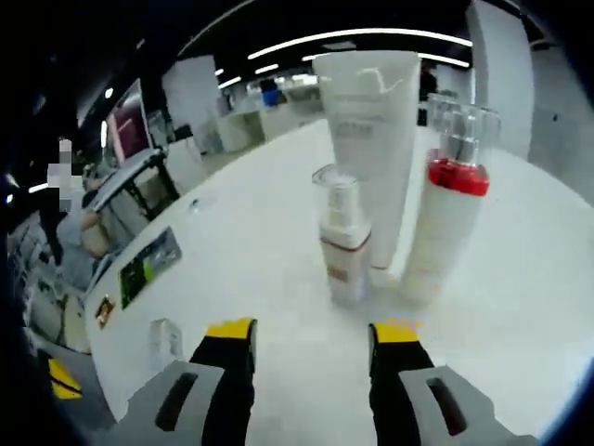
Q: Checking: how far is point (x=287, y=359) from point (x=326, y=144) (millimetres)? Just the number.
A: 532
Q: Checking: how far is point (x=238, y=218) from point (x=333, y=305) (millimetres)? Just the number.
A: 205
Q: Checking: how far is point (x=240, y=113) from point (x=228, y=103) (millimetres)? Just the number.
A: 654
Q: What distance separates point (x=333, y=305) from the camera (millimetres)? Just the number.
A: 171
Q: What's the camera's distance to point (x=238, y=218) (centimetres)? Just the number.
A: 29.9
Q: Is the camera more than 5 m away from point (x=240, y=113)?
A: Nope.
